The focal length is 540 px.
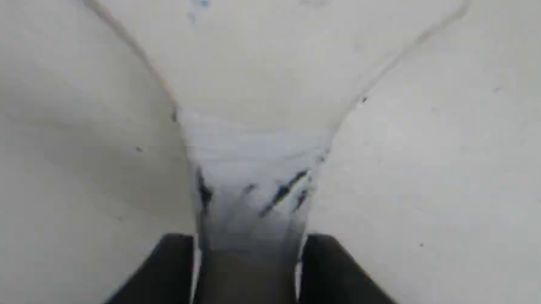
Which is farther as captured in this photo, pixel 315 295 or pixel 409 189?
pixel 409 189

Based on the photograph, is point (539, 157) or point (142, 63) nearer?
point (142, 63)

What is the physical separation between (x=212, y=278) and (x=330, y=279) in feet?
0.07

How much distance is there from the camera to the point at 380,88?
16.3 cm

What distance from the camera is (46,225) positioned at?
155 millimetres

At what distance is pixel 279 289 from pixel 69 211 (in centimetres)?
7.9

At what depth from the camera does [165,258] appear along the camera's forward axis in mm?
100

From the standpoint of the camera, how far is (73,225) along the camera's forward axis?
0.16 m

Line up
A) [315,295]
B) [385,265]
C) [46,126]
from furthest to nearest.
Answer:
[385,265]
[46,126]
[315,295]

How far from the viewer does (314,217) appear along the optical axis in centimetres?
16.7

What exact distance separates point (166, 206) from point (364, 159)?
0.06m

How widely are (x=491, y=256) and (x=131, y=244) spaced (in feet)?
0.37

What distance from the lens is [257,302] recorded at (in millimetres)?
103

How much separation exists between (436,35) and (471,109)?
0.083 feet

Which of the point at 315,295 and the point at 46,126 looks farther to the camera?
the point at 46,126

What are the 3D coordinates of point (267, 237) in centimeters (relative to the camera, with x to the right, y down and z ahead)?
(-0.1, 1.7, 10.5)

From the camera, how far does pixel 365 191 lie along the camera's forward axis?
168 millimetres

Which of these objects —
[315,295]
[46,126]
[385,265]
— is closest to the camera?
[315,295]

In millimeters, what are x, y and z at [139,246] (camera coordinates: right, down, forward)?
(-39, 28, 160)

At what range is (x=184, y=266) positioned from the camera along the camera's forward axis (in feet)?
0.32

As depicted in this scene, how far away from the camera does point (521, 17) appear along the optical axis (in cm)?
16.6

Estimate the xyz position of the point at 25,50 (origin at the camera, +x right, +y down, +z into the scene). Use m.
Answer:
(-0.067, -0.028, 0.146)

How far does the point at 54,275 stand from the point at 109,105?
54mm
